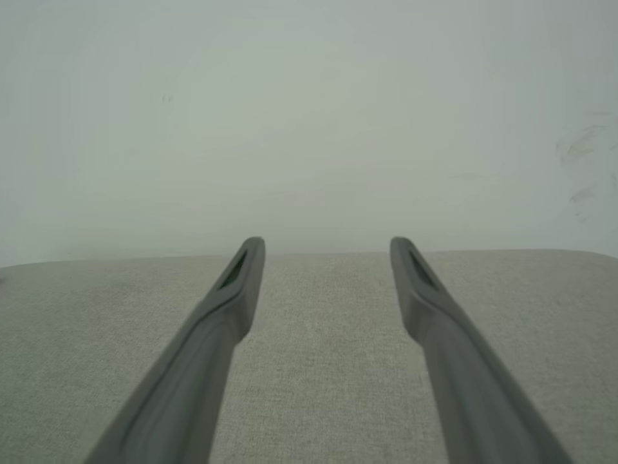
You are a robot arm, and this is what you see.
Along the viewing direction, how far away is pixel [81, 126], in cm? Reply in plain English.
=> The camera depth at pixel [81, 126] is 63.6 cm.
Roughly how far is pixel [10, 427] from pixel [514, 229] in the actual scene, in cm? Reply in plain English.
=> From pixel [10, 427] to pixel [514, 229] it is 74.9 cm.
How far does pixel [569, 418] lie from the point of view of this shot, in cm? Reply in plain English.
=> Measured from the camera, pixel [569, 418] is 20.6 cm away.
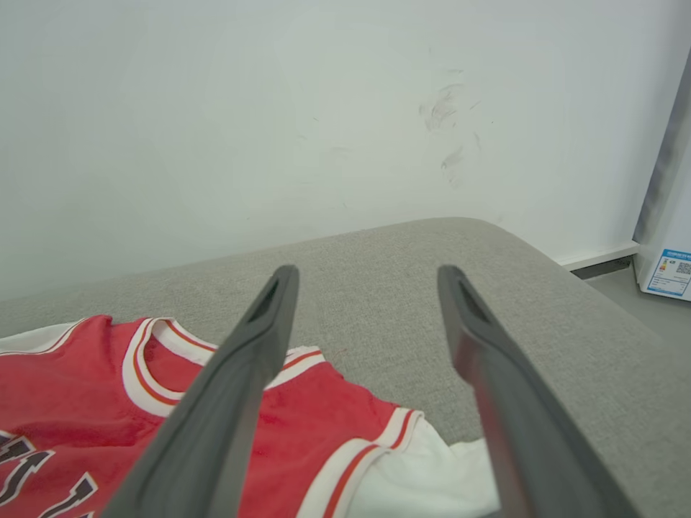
Along the viewing direction, how far away is pixel [530, 325], in cm? Reply in plain English.
=> The camera depth at pixel [530, 325] is 27.7 cm.
Roughly how far is pixel [628, 152] from pixel [6, 459] in the actual scene, in cm? Reply in plain English.
=> From pixel [628, 152] to pixel [6, 459] it is 102.5 cm.
How far does pixel [569, 285] lie from the point of view of this shot, in cm? Reply in plain English.
=> Measured from the camera, pixel [569, 285] is 33.1 cm away.
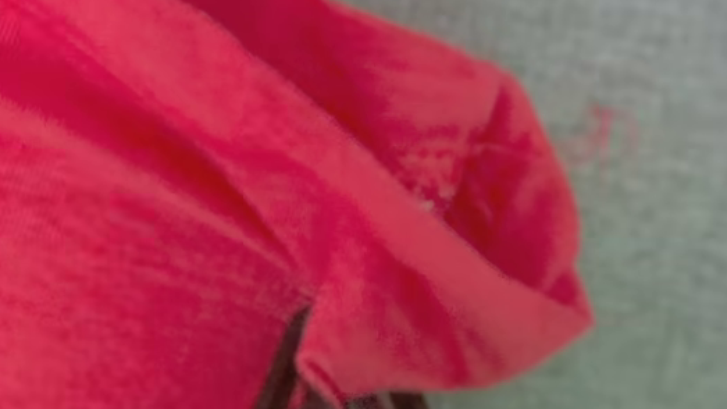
Along the viewing direction, how far away is pixel [567, 75], in cm? Reply in plain English.
=> The camera depth at pixel [567, 75] is 9.5 cm.
Roughly how far is pixel [494, 38] from pixel [577, 160] in the actual scene, in cm? Reply in plain English.
=> From pixel [494, 38] to pixel [577, 160] it is 2.0 cm.
How far does pixel [494, 38] lie from the point of view of this shot, in cm? Reply in plain English.
=> Measured from the camera, pixel [494, 38] is 9.4 cm away.
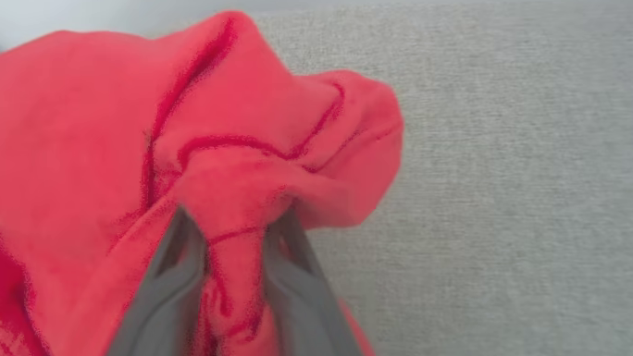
Along the viewing direction, how far away is pixel [616, 277], in cm? Reply in plain English.
=> The camera depth at pixel [616, 277] is 20.0 cm.
Roughly how far is pixel [423, 62] from pixel [618, 171] in the actual scene, in cm? Reply in plain English.
=> From pixel [423, 62] to pixel [618, 171] it is 10.6 cm.
How far does pixel [548, 270] lie from the point of view of this shot, in cm? Reply in plain English.
=> Measured from the camera, pixel [548, 270] is 20.2 cm away.
